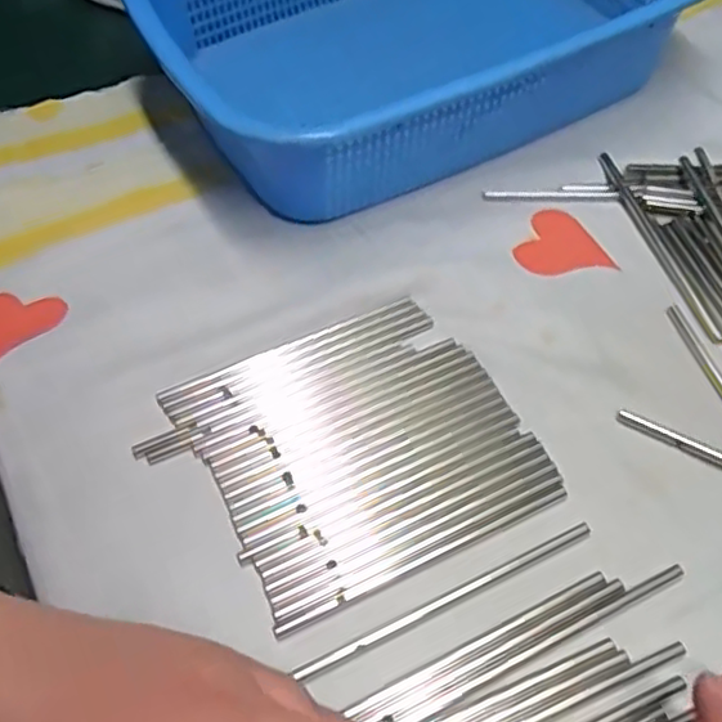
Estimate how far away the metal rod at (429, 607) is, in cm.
27.8
